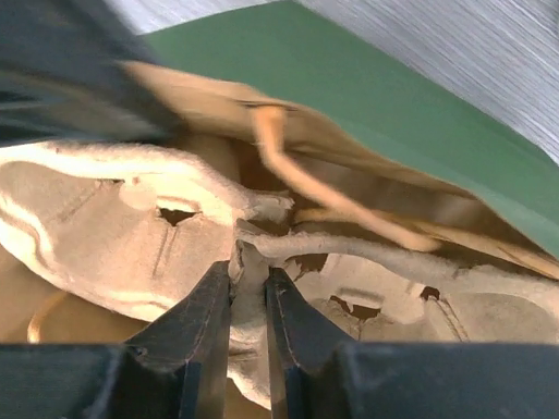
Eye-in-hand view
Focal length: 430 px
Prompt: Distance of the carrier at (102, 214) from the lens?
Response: Roughly 0.176 meters.

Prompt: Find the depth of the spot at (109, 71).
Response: The camera is 0.082 meters from the spot at (109, 71).

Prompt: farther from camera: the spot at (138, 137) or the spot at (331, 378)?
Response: It's the spot at (138, 137).

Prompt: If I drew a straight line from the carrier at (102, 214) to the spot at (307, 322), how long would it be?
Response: Best guess: 0.119 meters.

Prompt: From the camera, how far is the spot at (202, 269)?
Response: It's 0.177 meters away.

